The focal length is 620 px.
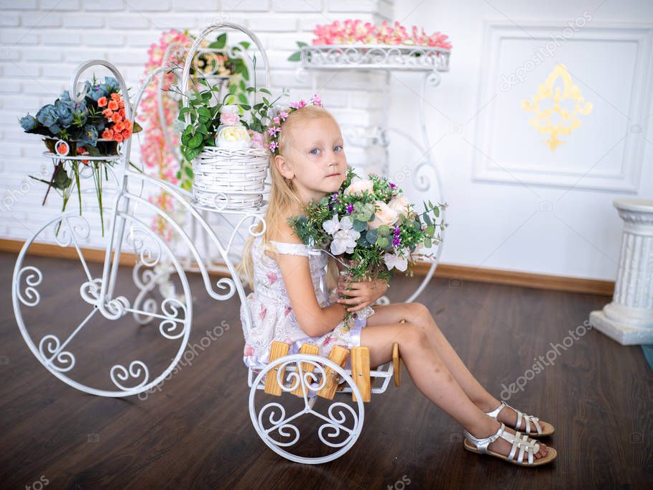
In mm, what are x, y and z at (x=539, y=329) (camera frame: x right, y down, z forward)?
(932, 369, 2715)

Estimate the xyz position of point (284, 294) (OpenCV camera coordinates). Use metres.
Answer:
(-0.12, 0.14, 1.79)

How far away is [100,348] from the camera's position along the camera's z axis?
2.42 meters

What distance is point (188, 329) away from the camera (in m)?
1.87

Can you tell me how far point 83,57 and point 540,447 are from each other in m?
2.95

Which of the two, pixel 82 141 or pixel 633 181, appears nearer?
pixel 82 141

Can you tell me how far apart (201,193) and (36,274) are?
1815 millimetres

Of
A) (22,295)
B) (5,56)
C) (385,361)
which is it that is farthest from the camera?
(5,56)

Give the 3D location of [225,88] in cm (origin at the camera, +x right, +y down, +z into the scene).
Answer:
(-48, -75, 295)

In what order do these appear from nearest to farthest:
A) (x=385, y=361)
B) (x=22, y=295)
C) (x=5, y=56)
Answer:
(x=385, y=361)
(x=22, y=295)
(x=5, y=56)

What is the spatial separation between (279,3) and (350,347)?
6.45 ft

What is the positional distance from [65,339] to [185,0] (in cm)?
177

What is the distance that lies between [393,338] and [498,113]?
196 cm

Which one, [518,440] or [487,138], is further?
[487,138]

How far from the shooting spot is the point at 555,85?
3.13m

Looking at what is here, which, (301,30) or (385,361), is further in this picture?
(301,30)

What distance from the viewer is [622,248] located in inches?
108

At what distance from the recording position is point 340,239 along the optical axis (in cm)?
158

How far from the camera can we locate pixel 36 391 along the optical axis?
2.07 metres

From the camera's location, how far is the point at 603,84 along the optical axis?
308cm

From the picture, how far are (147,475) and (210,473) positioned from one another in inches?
6.4

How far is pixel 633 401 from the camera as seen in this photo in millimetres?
2094

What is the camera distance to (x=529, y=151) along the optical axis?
10.6 ft
